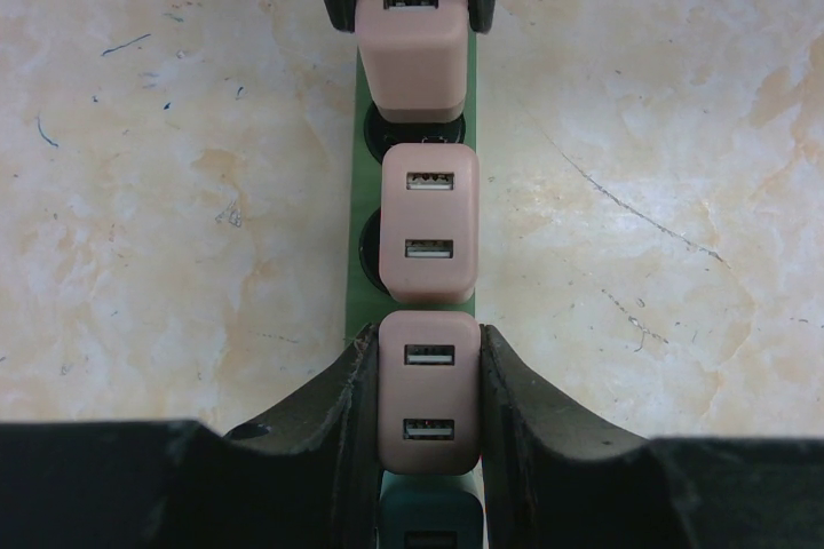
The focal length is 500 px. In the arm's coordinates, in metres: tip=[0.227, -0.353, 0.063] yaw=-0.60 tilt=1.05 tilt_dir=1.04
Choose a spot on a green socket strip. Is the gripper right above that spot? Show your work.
Green socket strip: pixel (371, 303)
Going straight down, the gripper lands at: (431, 338)
Error right in the picture ≈ -0.022 m
Error up in the picture ≈ 0.011 m
Picture right, in the arm's axes = (cos(yaw), sin(yaw)) = (cos(-0.60), sin(-0.60)) = (0.825, -0.565)
Picture up, in the arm's axes = (-sin(yaw), cos(yaw)) = (0.565, 0.825)
Move = error right × picture right + error up × picture up = -0.022 × (0.825, -0.565) + 0.011 × (0.565, 0.825) = (-0.012, 0.022) m
Goal = tip + move = (0.227, -0.353) + (-0.012, 0.022) = (0.215, -0.331) m
Length of the move = √((-0.012)² + 0.022²) = 0.025 m
Lined up (within 0.02 m)? 0.025 ≥ 0.02, so no
